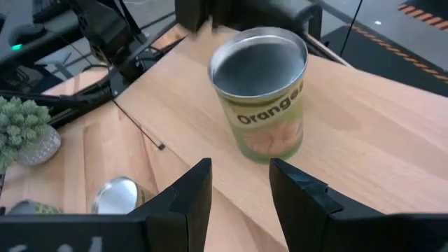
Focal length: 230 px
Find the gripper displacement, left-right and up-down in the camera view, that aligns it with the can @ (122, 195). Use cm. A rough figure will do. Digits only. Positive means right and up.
-14, -13
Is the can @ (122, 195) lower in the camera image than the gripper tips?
yes
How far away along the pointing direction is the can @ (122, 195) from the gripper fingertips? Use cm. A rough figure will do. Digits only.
15
